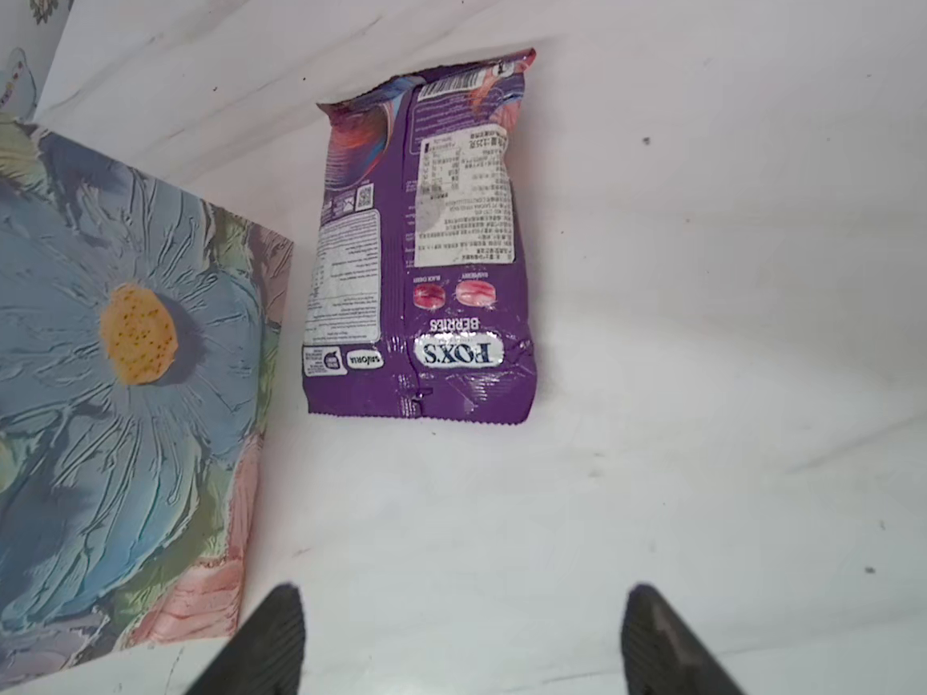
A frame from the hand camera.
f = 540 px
Prompt: Going 7cm along the direction the fingers point: short of the purple pouch near (416, 345) still? (yes/no)
Response: yes

Prompt: To center the gripper on the purple pouch near (416, 345), go left or right?
Response: Left, judging by the image.

